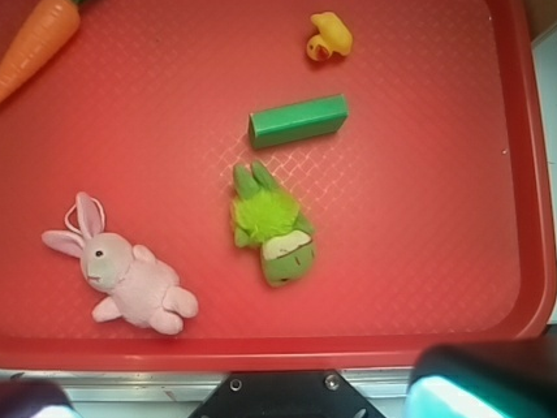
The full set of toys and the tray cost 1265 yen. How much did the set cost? The set cost 1265 yen.
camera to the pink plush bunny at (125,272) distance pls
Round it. 0.26 metres
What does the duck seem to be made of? The duck seems to be made of rubber or plastic.
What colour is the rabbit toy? Light pink
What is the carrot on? The carrot is on the red tray.
